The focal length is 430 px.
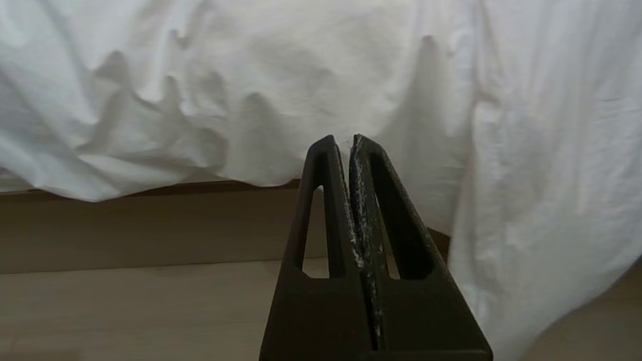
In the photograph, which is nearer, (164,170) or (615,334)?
(164,170)

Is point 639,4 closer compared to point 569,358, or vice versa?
point 639,4

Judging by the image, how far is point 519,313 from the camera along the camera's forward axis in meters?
0.473

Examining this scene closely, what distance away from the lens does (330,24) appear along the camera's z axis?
0.382 m

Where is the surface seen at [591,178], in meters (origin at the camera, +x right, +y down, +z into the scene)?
(0.269, -0.002, 0.425)

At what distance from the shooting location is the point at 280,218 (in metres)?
0.776

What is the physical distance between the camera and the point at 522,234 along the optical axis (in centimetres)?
44.0

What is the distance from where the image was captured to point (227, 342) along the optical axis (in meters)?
0.769

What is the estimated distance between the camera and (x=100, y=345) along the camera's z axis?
2.520 feet

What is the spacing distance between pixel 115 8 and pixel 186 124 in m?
0.127

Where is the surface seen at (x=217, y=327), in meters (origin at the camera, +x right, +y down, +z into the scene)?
(-0.189, 0.268, 0.788)

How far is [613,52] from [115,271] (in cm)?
88.3

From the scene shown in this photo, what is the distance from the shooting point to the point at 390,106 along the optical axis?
40.7cm

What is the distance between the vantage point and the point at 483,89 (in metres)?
0.395

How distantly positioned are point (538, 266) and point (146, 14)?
0.471m

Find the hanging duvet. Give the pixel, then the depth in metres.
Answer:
[554, 125], 0.393 metres

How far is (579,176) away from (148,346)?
2.393 ft
